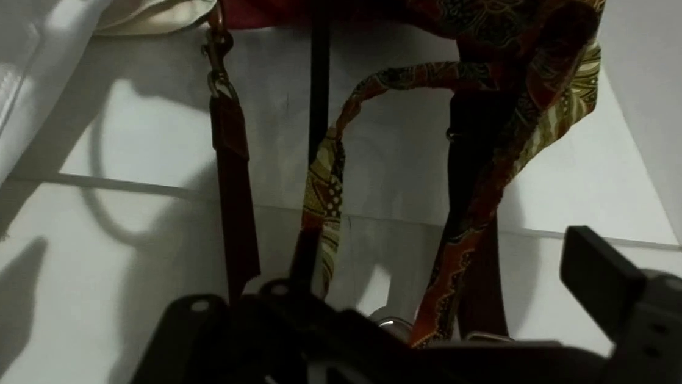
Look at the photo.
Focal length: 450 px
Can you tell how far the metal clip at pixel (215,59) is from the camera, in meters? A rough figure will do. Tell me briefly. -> The camera is separated from the metal clip at pixel (215,59) by 0.28 meters.
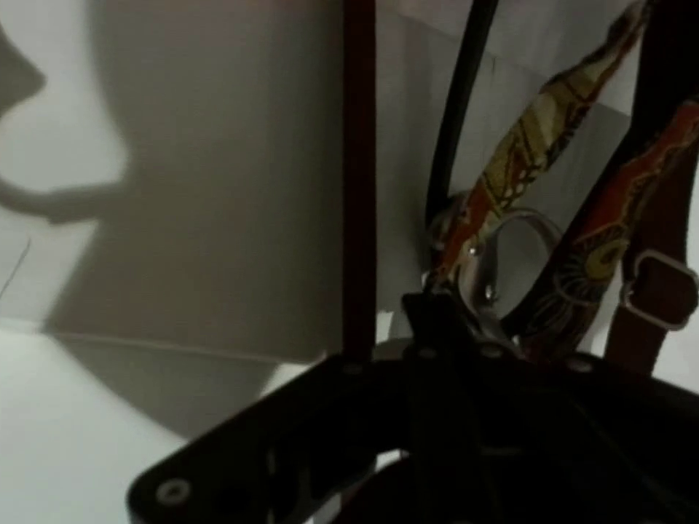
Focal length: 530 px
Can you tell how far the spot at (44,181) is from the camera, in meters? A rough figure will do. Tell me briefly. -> The camera is separated from the spot at (44,181) by 0.15 meters.
